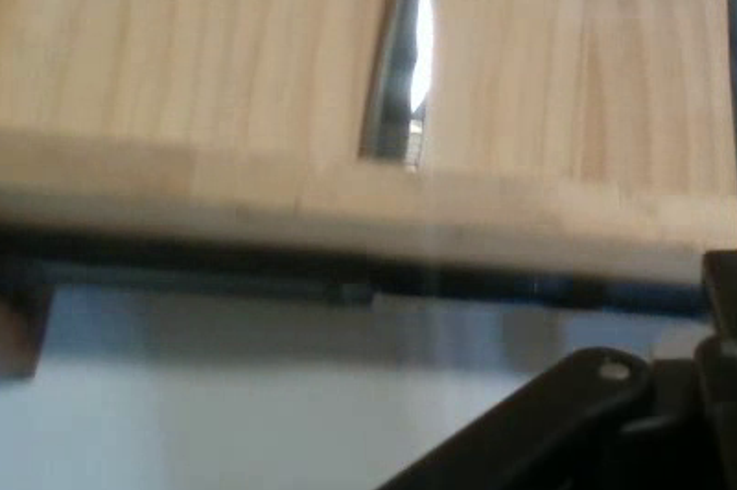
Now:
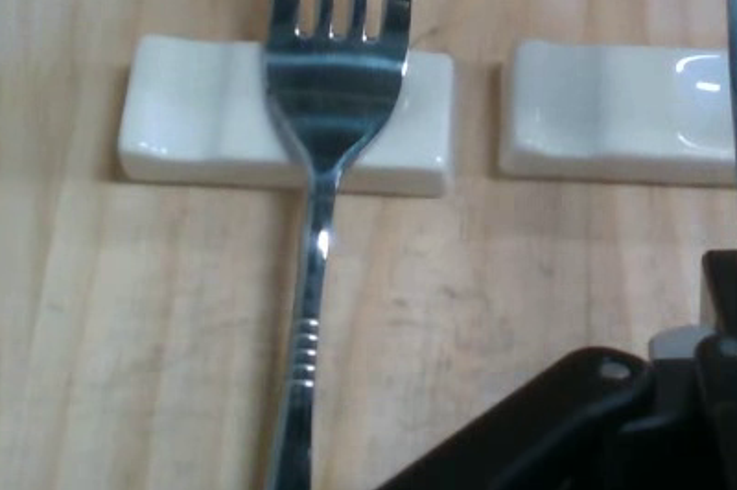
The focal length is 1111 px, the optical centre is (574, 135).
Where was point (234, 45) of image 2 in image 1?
out of view
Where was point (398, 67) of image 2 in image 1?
out of view
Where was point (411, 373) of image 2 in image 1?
out of view
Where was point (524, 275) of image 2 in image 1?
out of view
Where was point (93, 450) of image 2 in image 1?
out of view
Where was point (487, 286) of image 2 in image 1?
out of view
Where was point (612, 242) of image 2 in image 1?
out of view
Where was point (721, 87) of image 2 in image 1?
out of view
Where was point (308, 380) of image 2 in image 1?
out of view
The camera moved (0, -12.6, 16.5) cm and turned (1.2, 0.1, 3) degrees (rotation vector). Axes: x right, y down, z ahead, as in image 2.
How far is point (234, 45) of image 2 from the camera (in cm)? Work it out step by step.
In image 1: out of view, so can't triangulate
Estimated depth ≈ 26.5 cm
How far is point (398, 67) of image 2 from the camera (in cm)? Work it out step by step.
In image 1: out of view, so can't triangulate
Estimated depth ≈ 26.0 cm
